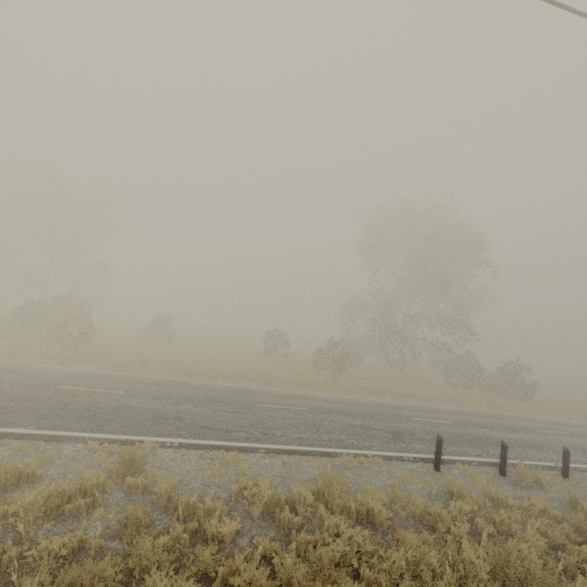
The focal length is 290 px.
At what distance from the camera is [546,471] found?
10172mm

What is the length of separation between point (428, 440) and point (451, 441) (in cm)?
110

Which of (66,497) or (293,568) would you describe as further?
(66,497)

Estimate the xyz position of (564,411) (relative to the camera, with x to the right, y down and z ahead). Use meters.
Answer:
(21.56, 9.37, 23.34)

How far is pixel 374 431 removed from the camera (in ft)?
37.3

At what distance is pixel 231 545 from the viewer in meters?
5.13

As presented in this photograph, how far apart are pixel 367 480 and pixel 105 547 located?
6.10 meters

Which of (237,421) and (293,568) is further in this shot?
(237,421)

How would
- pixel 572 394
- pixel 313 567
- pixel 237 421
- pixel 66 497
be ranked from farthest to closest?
pixel 572 394, pixel 237 421, pixel 66 497, pixel 313 567

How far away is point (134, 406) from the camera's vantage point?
1008 centimetres

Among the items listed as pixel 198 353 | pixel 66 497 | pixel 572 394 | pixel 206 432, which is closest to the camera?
pixel 66 497

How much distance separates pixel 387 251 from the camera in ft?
106

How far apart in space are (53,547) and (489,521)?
28.1ft

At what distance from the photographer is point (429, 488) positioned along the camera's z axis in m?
8.08

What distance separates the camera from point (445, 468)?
950cm

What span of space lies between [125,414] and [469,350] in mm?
27910

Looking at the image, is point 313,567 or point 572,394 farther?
point 572,394

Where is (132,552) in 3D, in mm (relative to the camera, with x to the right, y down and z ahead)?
(-2378, 3828, 4336)

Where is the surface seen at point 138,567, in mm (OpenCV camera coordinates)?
(-2272, 4001, 4289)

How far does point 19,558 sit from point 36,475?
2.02 m
